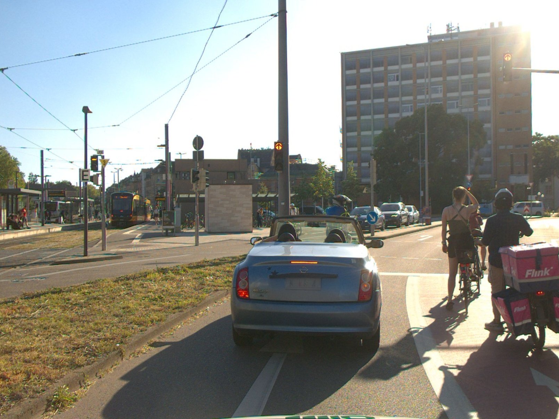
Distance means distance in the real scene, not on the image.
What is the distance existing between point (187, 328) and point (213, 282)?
3.25 m

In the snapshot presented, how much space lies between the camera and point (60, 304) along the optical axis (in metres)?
8.21

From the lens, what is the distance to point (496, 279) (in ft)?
23.3

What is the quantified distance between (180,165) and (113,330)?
66.1m

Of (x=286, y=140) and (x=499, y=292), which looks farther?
(x=286, y=140)

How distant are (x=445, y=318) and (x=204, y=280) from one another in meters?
4.51

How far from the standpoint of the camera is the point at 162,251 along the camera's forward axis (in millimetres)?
21580

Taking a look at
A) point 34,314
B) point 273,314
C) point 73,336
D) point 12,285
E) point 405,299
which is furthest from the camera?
point 12,285

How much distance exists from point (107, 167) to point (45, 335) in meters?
16.0

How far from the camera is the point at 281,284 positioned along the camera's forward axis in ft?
18.4

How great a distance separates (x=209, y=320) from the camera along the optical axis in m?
7.71

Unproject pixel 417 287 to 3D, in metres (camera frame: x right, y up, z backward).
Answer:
(2.67, -1.45, -10.84)

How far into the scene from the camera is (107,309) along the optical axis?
7.83m

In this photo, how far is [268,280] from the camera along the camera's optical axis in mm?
5830

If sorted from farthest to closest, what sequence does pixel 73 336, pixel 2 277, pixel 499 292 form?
pixel 2 277
pixel 499 292
pixel 73 336

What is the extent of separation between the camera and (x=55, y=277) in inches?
522

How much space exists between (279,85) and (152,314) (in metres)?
10.4

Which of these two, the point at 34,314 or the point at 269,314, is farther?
the point at 34,314

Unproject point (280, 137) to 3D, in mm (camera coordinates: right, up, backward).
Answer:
(14, 2012, -16474)

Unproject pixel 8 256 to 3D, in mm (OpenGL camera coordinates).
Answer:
(-9925, -1634, -21038)

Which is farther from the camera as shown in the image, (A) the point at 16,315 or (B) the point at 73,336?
(A) the point at 16,315

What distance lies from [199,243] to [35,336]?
18552 millimetres

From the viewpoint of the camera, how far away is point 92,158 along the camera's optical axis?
728 inches
